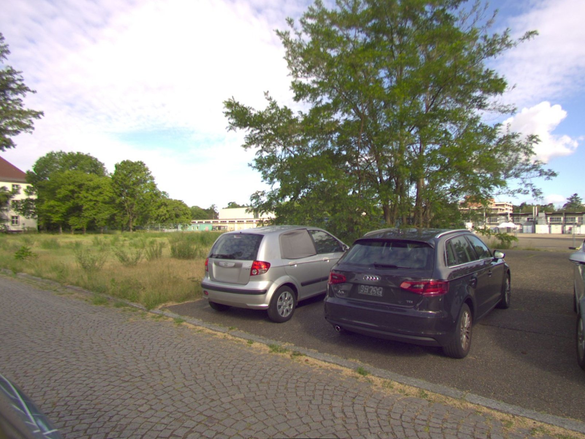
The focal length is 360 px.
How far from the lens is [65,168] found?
76.8 metres

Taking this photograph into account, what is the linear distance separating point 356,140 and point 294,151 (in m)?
1.90

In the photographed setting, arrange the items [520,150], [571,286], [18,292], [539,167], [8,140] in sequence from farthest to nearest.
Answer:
[8,140] > [539,167] > [520,150] > [18,292] > [571,286]

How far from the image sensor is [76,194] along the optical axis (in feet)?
208

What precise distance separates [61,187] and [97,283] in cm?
6773

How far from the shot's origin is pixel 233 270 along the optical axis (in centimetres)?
577

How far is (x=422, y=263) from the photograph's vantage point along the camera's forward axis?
402 cm

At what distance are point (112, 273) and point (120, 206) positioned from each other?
50377 millimetres

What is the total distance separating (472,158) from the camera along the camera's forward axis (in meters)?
10.9

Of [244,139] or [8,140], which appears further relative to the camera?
[8,140]

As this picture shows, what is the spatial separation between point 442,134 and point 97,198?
60.1 metres

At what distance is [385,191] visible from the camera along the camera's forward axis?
10.5 metres

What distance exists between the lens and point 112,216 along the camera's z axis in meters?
57.3

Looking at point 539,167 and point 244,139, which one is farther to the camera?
point 539,167

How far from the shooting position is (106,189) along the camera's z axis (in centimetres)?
5873

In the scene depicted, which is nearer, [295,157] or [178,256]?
[295,157]

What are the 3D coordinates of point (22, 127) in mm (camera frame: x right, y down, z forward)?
(-37428, -12442, 52440)

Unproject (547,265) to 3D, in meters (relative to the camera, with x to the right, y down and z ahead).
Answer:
(8.18, 1.42, 11.31)

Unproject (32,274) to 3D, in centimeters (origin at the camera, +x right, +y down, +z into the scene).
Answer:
(-831, 170, 1212)

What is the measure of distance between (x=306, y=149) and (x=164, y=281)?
5.12 metres

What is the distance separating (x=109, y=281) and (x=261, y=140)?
5.52 meters

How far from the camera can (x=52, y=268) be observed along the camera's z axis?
1227 cm

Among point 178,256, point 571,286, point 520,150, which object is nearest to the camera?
point 571,286
